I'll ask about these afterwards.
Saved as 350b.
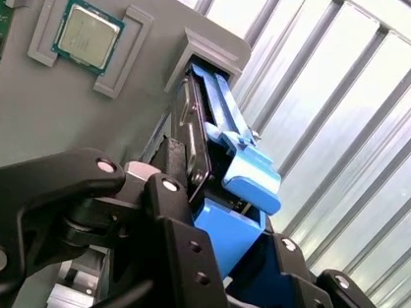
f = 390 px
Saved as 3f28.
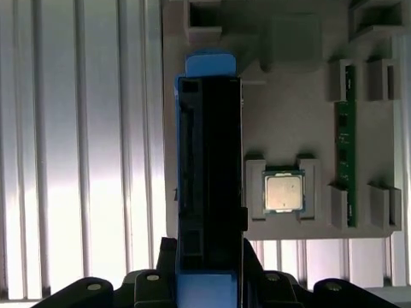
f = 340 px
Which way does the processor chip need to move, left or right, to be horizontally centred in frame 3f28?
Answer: left
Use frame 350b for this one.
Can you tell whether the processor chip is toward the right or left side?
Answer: left
